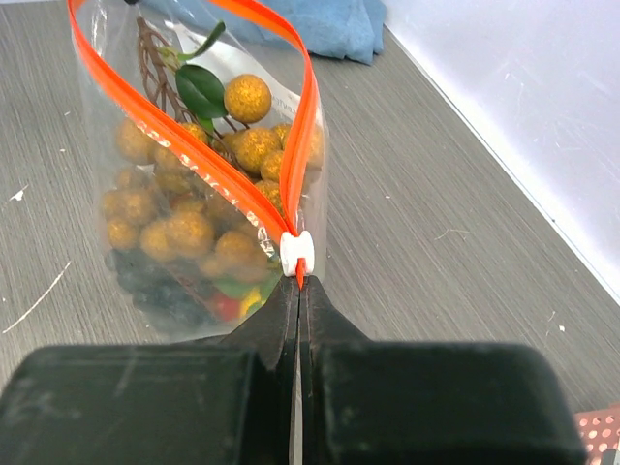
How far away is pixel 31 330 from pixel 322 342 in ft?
1.172

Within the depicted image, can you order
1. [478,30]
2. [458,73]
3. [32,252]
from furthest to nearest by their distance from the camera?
[458,73], [478,30], [32,252]

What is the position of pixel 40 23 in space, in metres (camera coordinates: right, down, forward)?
(-0.358, -0.289, 0.510)

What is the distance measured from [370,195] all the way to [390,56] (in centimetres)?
30.5

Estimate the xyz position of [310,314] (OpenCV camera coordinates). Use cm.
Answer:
(0.1, 2.1, 10.1)

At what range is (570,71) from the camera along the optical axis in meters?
0.483

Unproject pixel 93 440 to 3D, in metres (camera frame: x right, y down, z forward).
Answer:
(-0.017, 0.016, 0.030)

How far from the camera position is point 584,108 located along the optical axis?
18.98 inches

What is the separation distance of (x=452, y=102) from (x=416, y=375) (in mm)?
677

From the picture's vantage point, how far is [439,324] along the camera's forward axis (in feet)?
1.382

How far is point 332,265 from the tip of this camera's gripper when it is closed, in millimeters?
281

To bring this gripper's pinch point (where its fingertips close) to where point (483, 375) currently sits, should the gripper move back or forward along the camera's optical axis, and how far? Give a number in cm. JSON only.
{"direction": "back", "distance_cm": 11.6}

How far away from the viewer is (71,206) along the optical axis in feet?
1.300

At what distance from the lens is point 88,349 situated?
0.114 ft

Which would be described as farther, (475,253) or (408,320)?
(475,253)

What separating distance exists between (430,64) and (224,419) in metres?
0.728

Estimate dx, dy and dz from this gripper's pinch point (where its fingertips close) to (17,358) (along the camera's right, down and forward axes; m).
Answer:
(-0.243, 0.086, 0.172)

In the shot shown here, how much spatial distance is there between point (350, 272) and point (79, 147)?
13.39 inches

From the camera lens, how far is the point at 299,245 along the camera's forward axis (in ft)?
0.436

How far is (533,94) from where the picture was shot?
0.528m

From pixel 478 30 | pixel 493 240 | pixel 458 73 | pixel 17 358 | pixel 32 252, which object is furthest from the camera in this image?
pixel 458 73

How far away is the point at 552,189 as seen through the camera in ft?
1.787

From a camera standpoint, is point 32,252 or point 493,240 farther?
point 493,240

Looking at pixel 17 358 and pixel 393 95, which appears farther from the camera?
pixel 393 95

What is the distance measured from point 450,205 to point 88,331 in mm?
445

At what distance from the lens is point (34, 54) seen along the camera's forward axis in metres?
0.483

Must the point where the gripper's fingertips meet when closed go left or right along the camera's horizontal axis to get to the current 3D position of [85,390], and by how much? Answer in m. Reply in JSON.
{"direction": "left", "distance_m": 0.017}
